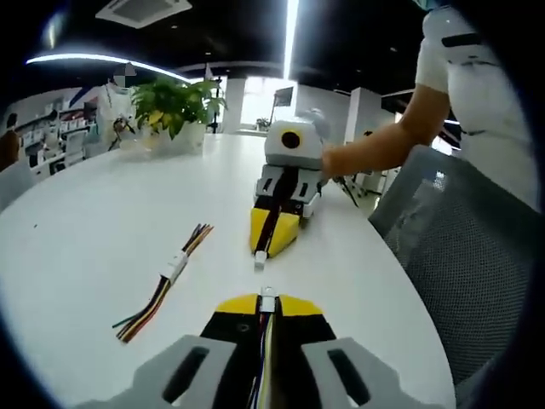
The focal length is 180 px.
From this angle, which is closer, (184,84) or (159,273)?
(159,273)

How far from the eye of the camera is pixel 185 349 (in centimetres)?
4.5

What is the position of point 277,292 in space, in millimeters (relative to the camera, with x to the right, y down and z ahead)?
(6, 64, 134)

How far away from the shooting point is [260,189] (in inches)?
8.58

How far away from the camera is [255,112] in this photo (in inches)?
189.93

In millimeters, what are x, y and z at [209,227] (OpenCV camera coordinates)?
(-70, 18, 203)

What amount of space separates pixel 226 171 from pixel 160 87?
423 millimetres

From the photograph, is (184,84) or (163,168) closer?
(163,168)

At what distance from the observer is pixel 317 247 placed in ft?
0.642

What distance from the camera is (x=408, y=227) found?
0.215 metres

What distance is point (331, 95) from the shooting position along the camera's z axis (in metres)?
4.516

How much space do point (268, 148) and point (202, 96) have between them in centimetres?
49.5

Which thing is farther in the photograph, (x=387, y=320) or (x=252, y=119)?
(x=252, y=119)

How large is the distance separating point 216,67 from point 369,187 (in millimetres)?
5549

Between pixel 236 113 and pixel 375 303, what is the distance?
18.902 ft

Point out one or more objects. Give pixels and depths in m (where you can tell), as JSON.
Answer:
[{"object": "white table", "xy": [85, 230]}, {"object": "spare harness", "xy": [166, 274], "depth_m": 0.122}]

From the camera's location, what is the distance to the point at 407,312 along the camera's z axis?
111mm

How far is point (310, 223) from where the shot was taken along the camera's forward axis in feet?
0.801
